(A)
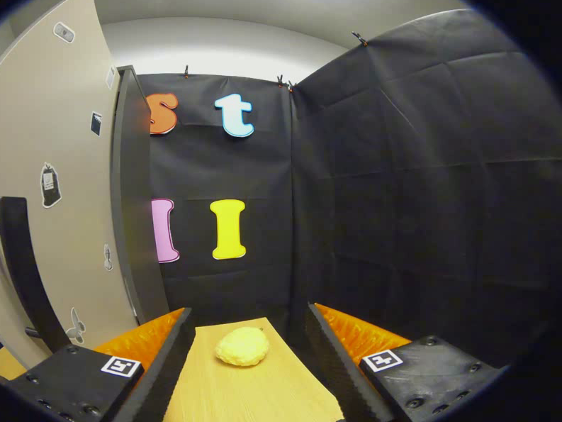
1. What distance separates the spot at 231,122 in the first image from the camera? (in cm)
approx. 88.6 cm
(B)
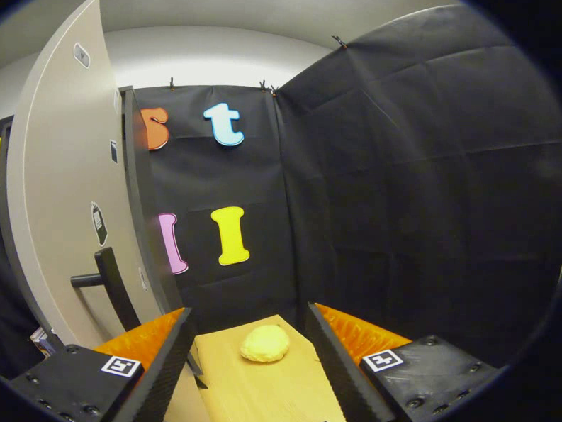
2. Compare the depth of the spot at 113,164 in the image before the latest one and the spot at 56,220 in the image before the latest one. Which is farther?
the spot at 113,164 in the image before the latest one
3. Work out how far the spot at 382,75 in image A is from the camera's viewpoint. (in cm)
approx. 55.6 cm
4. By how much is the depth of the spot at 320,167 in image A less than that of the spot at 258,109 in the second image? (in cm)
17.4 cm
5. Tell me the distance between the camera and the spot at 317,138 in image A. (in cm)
approx. 86.6 cm
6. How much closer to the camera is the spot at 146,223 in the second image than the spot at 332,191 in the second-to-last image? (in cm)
45.2 cm
